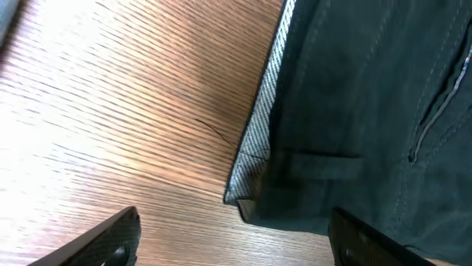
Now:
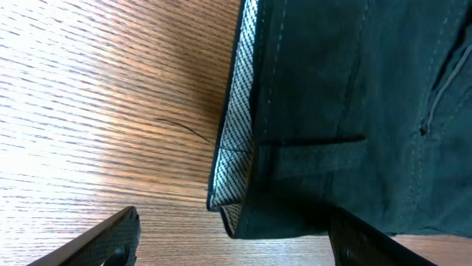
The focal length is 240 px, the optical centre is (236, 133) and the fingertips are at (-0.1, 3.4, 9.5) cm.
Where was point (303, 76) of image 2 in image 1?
[315, 101]
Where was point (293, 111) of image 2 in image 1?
[303, 129]
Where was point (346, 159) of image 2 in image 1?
[344, 171]
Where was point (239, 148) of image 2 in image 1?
[255, 154]
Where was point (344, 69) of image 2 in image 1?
[347, 101]
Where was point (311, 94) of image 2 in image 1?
[320, 116]
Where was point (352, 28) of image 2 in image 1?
[356, 71]
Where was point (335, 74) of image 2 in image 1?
[340, 105]
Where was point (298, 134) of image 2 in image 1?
[308, 146]
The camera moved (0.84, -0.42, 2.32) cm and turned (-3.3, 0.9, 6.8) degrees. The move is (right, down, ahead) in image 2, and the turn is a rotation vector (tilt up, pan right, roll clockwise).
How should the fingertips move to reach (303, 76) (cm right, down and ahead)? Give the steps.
Match in image 1: (315, 101)
Lens distortion: small
With the camera's turn undone = (315, 101) rotated by (3.3, -0.9, -6.8) degrees = (306, 78)
Shift in x = 306 − 303 = 3 px, too small to triangulate
Depth by eye ≈ 10.8 cm
Right of the camera = (x − centre x) × depth ÷ focal length = (303 − 236) × 10.8 ÷ 240 = 3.0 cm
Down from the camera = (y − centre y) × depth ÷ focal length = (76 − 133) × 10.8 ÷ 240 = -2.6 cm
Offset = (right, down, depth) − fingertips = (3.0, -2.6, 10.8) − (-0.1, 3.4, 9.5) = (3.1, -6.0, 1.3) cm
If I closed now, would that point be between the fingertips? no
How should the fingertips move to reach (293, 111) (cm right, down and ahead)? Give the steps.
Match in image 1: (303, 129)
Lens distortion: small
With the camera's turn undone = (303, 129) rotated by (3.3, -0.9, -6.8) degrees = (297, 108)
Shift in x = 297 − 293 = 4 px, too small to triangulate
Depth by eye ≈ 11.2 cm
Right of the camera = (x − centre x) × depth ÷ focal length = (293 − 236) × 11.2 ÷ 240 = 2.7 cm
Down from the camera = (y − centre y) × depth ÷ focal length = (111 − 133) × 11.2 ÷ 240 = -1.0 cm
Offset = (right, down, depth) − fingertips = (2.7, -1.0, 11.2) − (-0.1, 3.4, 9.5) = (2.8, -4.4, 1.7) cm
If I closed now, would that point be between the fingertips? no
